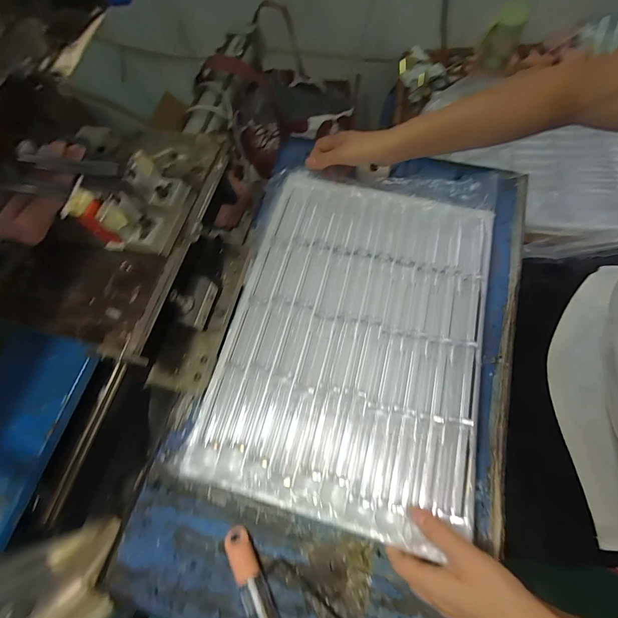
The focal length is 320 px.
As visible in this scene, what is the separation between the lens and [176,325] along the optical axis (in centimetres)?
40.2

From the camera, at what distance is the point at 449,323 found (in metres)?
0.391

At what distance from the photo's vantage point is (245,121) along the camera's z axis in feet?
2.373

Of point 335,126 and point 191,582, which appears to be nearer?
point 191,582

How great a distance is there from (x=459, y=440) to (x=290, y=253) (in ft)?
0.988

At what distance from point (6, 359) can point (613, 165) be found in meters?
1.042

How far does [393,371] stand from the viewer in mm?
372

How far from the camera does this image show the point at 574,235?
0.602 meters

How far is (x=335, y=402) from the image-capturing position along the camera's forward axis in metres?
0.361

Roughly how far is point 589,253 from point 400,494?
1.909 ft

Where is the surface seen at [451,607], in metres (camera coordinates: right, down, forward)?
(0.113, 0.237, 0.253)

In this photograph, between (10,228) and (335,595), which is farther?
(335,595)

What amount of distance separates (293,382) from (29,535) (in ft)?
0.880

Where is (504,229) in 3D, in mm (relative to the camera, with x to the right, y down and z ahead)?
(291, -119, 476)

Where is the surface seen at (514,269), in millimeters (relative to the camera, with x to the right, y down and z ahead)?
(291, -56, 452)

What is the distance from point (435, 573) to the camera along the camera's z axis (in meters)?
0.265

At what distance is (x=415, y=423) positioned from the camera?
0.349 m

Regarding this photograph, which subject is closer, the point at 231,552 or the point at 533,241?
the point at 231,552

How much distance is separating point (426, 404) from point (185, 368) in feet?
0.920

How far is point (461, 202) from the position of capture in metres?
0.443

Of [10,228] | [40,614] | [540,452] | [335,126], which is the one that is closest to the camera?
[10,228]

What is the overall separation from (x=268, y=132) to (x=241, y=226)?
0.171 meters

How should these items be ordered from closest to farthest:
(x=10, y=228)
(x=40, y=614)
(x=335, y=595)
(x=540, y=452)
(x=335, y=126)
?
(x=10, y=228), (x=335, y=595), (x=40, y=614), (x=540, y=452), (x=335, y=126)
